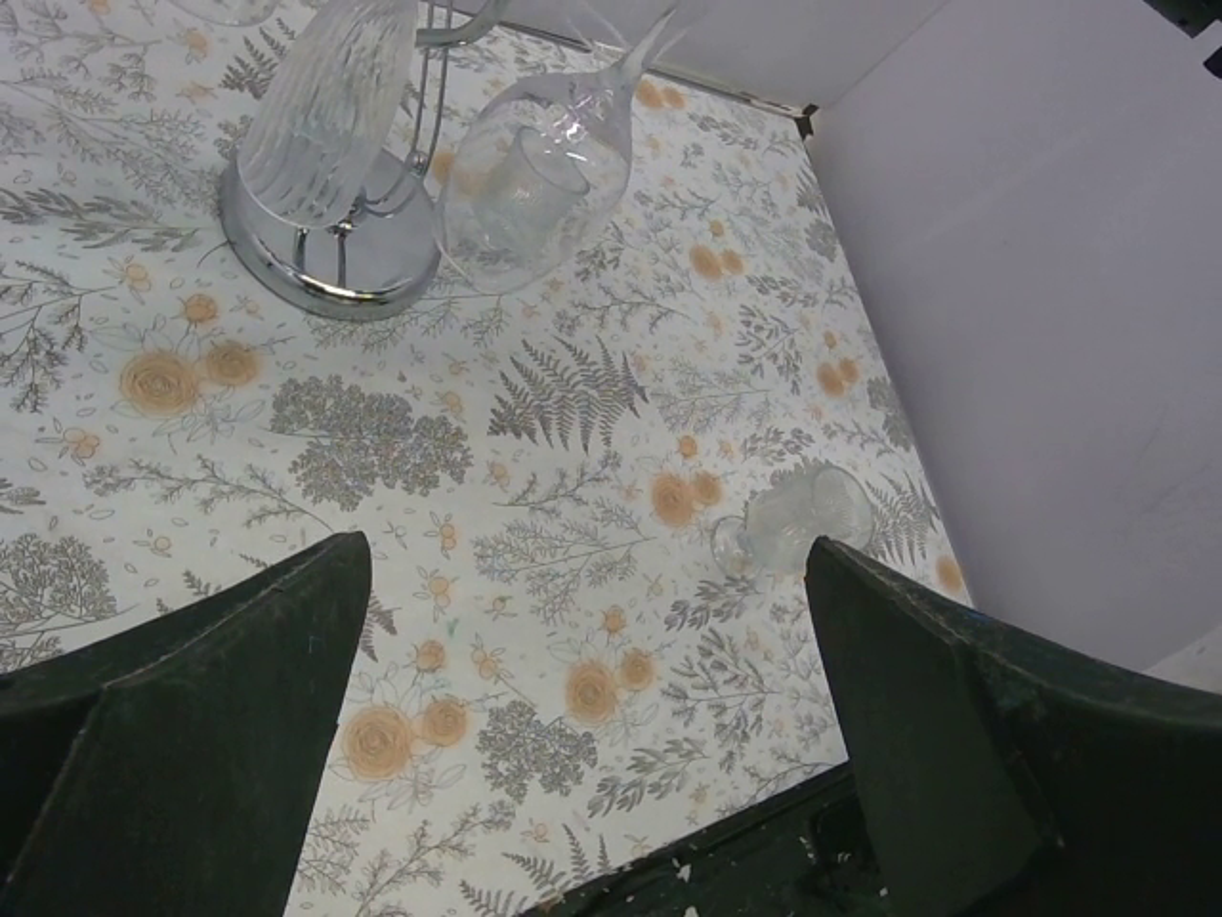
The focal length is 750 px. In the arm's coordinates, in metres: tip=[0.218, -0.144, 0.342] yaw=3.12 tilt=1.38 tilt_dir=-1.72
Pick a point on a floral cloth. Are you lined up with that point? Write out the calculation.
Floral cloth: pixel (569, 696)
Going straight down, the gripper lands at: (250, 726)
Error right in the image ≈ 0.192 m
Error up in the image ≈ 0.034 m
Image right, in the arm's axes = (cos(yaw), sin(yaw)) = (cos(3.12), sin(3.12)) = (-1.000, 0.022)
Image up, in the arm's axes = (-sin(yaw), cos(yaw)) = (-0.022, -1.000)
Move = error right · image right + error up · image up = 0.192 · (-1.000, 0.022) + 0.034 · (-0.022, -1.000) = (-0.193, -0.030) m
Target = tip + move = (0.218, -0.144) + (-0.193, -0.030) = (0.025, -0.174) m
Length of the move = √((-0.193)² + (-0.030)²) = 0.195 m
Lined up (within 0.02 m)? 0.195 ≥ 0.02, so no
